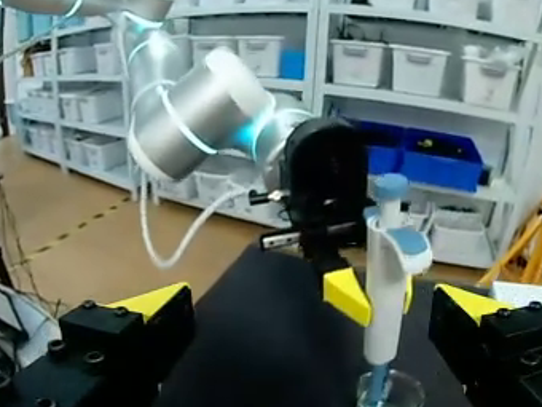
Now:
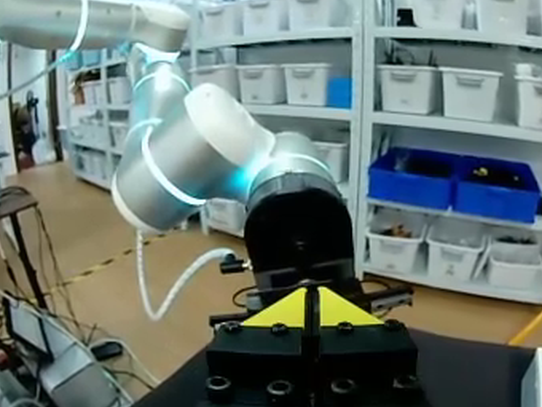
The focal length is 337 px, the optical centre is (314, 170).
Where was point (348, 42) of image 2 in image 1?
[302, 16]
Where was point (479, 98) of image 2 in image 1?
[426, 74]
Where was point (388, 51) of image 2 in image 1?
[339, 27]
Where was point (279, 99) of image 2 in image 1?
hidden
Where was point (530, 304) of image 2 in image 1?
[472, 268]
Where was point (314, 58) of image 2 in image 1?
[268, 31]
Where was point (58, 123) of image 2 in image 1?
[4, 98]
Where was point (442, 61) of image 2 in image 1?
[392, 38]
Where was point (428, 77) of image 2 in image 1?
[379, 53]
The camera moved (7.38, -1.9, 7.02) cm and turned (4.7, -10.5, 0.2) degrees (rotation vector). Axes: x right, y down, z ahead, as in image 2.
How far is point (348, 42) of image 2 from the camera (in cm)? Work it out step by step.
In image 1: (302, 16)
Lens distortion: too large to triangulate
Estimated depth ≈ 200.6 cm
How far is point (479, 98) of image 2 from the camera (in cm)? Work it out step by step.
In image 1: (426, 74)
Lens distortion: too large to triangulate
Estimated depth ≈ 135.6 cm
